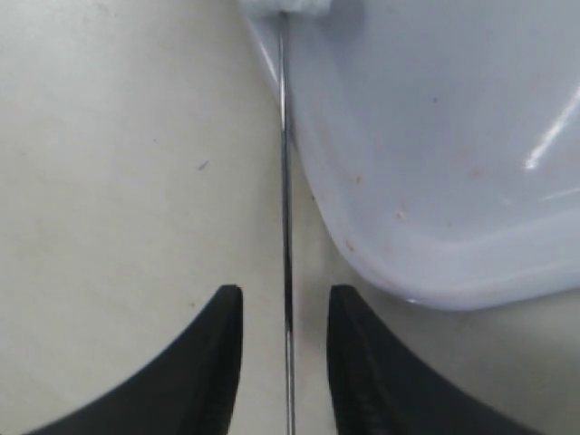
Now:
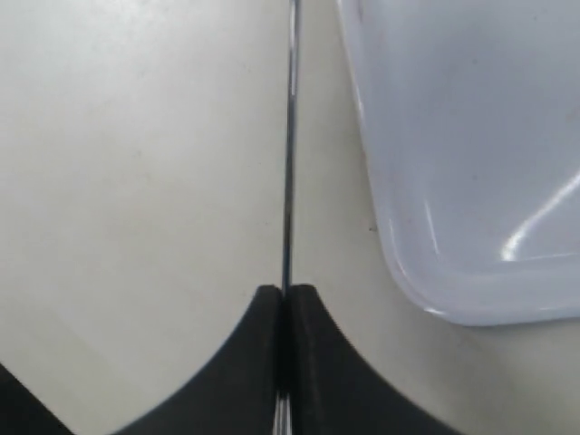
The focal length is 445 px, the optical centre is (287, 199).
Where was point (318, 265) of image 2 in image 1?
[259, 254]
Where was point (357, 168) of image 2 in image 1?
[280, 119]
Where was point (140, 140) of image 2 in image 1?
[19, 136]
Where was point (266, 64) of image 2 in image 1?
[135, 0]
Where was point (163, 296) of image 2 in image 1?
[96, 317]
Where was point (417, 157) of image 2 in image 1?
[353, 88]
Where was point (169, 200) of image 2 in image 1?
[70, 204]
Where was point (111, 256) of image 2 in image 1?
[30, 279]
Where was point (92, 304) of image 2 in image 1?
[28, 335]
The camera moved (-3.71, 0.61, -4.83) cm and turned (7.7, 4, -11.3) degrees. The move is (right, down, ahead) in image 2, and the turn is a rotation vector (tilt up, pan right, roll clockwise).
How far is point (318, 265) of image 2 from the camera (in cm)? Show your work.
In image 1: (259, 254)
Lens distortion: small
Corrected for the turn = (259, 254) rotated by (-7.7, -4, 11.3) degrees = (210, 306)
Parallax in x = 210 - 318 = -108 px
Pixels from centre = 210 - 287 = -77 px
Depth = (focal length * move right - pixels from centre * move ahead) / parallax = (445 * (-3.71) - (-77) * (-4.83)) / (-108) = (-1650.95 - 371.91) / (-108) = -2022.86 / (-108) = 18.7 cm
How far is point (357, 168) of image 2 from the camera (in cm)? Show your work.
In image 1: (280, 119)
Lens distortion: small
Corrected for the turn = (280, 119) rotated by (-7.7, -4, 11.3) degrees = (259, 176)
Parallax in x = 259 - 357 = -98 px
Pixels from centre = 259 - 287 = -28 px
Depth = (focal length * move right - pixels from centre * move ahead) / parallax = (445 * (-3.71) - (-28) * (-4.83)) / (-98) = (-1650.95 - 135.24) / (-98) = -1786.19 / (-98) = 18.2 cm
